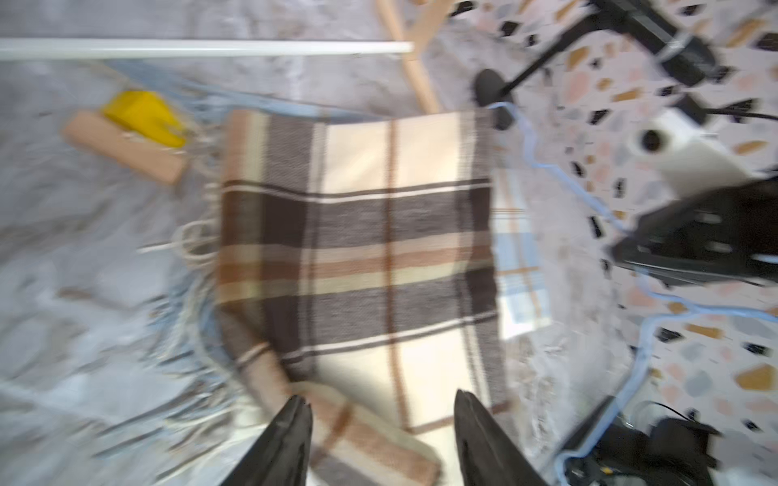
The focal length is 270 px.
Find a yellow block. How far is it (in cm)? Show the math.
Location: (136, 110)
Opposite edges: (140, 133), (157, 94)
Span in the image = sqrt((157 - 140)**2 + (133 - 94)**2) = 43 px
Physical span ~ 3.4 cm
Distance from the camera = focal length * physical span / span in the image = 270 * 3.4 / 43 = 21.3 cm
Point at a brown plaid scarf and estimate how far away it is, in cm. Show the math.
Location: (355, 287)
Opposite edges: (219, 306), (495, 285)
Span in the image = sqrt((495 - 219)**2 + (306 - 285)**2) = 277 px
Physical span ~ 25.0 cm
Distance from the camera = focal length * physical span / span in the image = 270 * 25.0 / 277 = 24.4 cm
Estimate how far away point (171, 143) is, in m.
0.233
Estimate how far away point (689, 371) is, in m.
0.586
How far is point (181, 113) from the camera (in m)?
0.244
